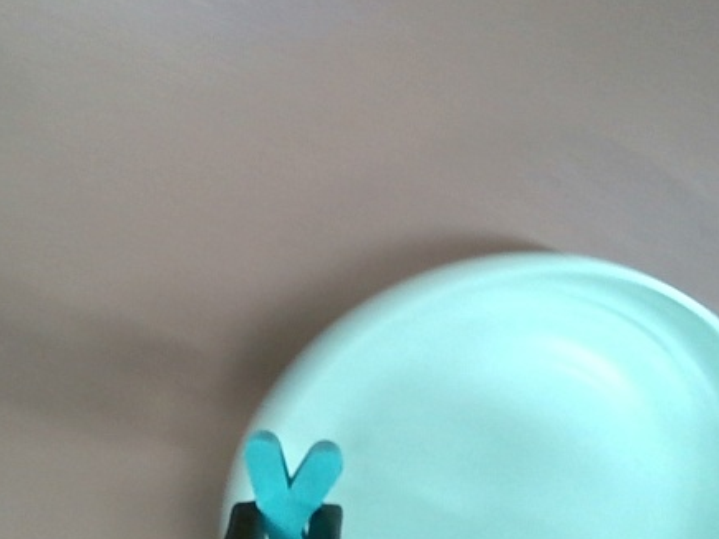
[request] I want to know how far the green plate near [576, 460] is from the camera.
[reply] The green plate near [576, 460] sits 23.7 cm from the camera.
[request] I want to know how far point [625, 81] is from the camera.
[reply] Point [625, 81] sits 22.1 cm from the camera.
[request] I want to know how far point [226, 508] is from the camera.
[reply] Point [226, 508] sits 22.3 cm from the camera.
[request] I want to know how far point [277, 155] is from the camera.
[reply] Point [277, 155] sits 20.8 cm from the camera.
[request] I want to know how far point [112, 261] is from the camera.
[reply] Point [112, 261] sits 20.5 cm from the camera.
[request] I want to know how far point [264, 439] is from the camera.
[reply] Point [264, 439] sits 15.0 cm from the camera.
